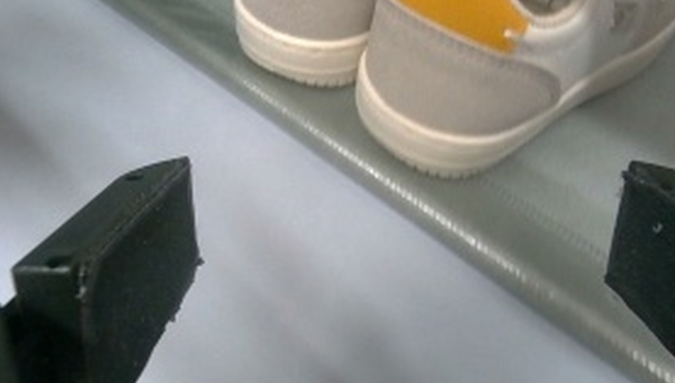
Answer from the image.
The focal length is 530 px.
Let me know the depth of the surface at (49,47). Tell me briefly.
Estimated at 0.209 m.
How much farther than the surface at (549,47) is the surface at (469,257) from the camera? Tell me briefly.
I'd say 0.023 m.
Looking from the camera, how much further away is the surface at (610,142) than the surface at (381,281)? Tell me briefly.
Something like 0.027 m.
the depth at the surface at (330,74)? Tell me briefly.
Somewhere near 0.187 m.
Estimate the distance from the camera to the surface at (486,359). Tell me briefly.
0.149 m, roughly.
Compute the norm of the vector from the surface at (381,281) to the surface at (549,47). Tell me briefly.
0.082 m
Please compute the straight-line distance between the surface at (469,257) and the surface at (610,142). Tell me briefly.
~0.073 m
